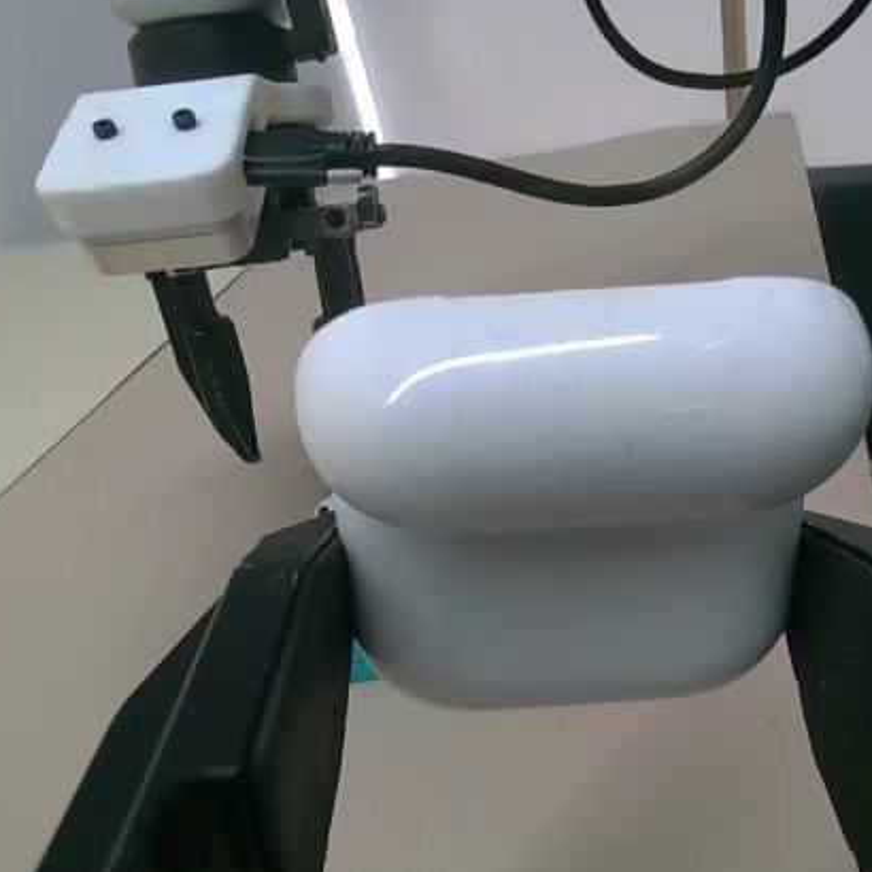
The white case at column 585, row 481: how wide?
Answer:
0.047 meters.
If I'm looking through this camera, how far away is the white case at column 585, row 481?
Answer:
0.071 meters.
